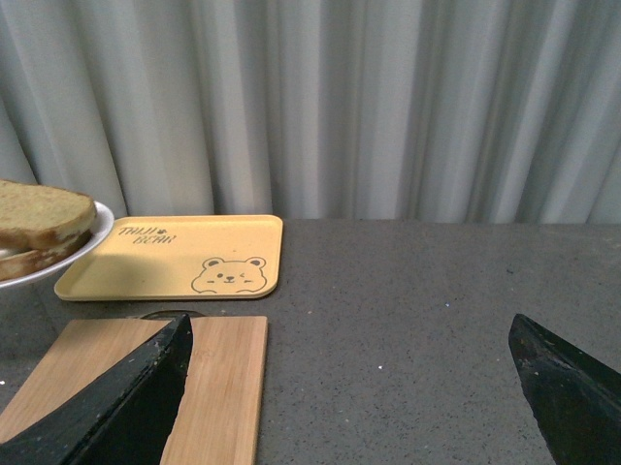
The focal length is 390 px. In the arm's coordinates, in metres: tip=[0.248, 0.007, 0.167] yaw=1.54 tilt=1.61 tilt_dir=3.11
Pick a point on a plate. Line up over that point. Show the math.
Plate: pixel (104, 222)
Spot straight below the gripper: below the image
Error right in the image ≈ -0.259 m
Error up in the image ≈ 0.333 m
Image right, in the arm's axes = (cos(yaw), sin(yaw)) = (cos(1.54), sin(1.54)) = (0.031, 1.000)
Image up, in the arm's axes = (-sin(yaw), cos(yaw)) = (-1.000, 0.031)
Move = error right × image right + error up × image up = -0.259 × (0.031, 1.000) + 0.333 × (-1.000, 0.031) = (-0.341, -0.249) m
New position = tip + move = (0.248, 0.007) + (-0.341, -0.249) = (-0.093, -0.242) m
Length of the move = √((-0.341)² + (-0.249)²) = 0.422 m
Lined up to begin with (within 0.02 m)? 0.422 ≥ 0.02, so no
